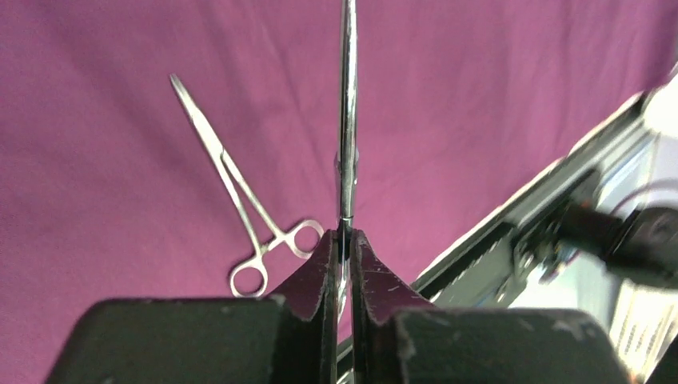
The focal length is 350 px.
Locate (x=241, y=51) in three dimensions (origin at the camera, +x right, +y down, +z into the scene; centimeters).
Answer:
(-5.4, -7.3, 17.9)

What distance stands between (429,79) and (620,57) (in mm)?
329

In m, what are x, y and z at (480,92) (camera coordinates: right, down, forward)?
(0.116, -0.085, 0.294)

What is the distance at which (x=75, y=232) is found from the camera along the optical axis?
0.162 metres

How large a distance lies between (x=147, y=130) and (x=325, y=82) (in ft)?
0.336

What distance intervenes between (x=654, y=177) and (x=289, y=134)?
0.715m

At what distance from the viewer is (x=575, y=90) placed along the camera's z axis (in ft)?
1.255

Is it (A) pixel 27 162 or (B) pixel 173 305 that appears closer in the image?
(B) pixel 173 305

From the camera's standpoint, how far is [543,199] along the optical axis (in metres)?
0.420

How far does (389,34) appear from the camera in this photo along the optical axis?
0.227 m

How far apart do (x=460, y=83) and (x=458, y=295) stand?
0.225 meters

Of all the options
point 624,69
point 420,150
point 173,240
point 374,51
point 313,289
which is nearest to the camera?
point 313,289

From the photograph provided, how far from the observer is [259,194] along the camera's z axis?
0.209 metres

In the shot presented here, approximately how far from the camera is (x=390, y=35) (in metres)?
0.228

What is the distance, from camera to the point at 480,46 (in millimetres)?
278

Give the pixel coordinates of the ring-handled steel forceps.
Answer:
(240,192)

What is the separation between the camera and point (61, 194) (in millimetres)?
155

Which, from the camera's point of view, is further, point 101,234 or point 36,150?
point 101,234
